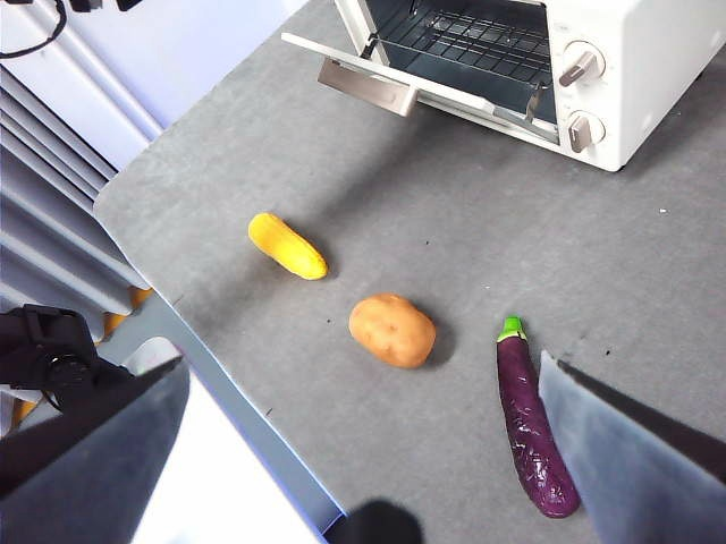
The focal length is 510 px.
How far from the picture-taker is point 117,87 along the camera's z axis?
4.446 feet

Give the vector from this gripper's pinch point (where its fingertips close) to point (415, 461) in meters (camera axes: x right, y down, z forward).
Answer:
(0.008, 0.009, -0.041)

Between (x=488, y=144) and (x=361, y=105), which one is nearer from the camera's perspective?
(x=488, y=144)

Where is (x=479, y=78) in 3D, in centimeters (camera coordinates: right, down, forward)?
(12.4, -22.3, 59.5)

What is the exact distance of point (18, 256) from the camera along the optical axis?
1.46 meters

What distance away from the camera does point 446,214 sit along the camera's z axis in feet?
1.90

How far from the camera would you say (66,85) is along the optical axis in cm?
128.7

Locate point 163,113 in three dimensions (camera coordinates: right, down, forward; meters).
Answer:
(-0.599, -0.451, 1.479)

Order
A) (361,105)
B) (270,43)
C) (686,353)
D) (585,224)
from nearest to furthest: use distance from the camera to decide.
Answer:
(686,353) < (585,224) < (361,105) < (270,43)

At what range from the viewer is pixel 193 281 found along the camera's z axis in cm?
66.4

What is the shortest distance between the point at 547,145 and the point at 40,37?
123.7cm

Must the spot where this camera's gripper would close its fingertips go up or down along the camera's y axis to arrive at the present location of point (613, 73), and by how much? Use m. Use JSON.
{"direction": "up", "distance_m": 0.184}

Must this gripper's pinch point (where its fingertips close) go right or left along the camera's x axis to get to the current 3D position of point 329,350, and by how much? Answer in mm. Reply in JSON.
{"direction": "left", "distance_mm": 45}

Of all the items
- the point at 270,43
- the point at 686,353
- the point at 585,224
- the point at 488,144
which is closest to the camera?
the point at 686,353

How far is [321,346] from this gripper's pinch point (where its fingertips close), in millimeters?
421

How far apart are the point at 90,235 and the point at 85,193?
0.16m

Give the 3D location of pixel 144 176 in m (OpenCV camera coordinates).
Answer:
(-0.365, -0.151, 0.824)

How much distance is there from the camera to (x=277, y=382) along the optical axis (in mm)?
544

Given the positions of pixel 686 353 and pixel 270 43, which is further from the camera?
pixel 270 43

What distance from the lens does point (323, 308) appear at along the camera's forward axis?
57.1 centimetres

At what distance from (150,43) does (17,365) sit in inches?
45.49

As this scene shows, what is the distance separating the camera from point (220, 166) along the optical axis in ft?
2.52

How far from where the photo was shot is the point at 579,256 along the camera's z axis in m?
0.50

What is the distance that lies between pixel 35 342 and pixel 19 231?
1.15 meters

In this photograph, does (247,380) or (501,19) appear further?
(501,19)

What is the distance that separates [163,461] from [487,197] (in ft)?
1.69

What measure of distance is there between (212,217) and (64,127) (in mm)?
896
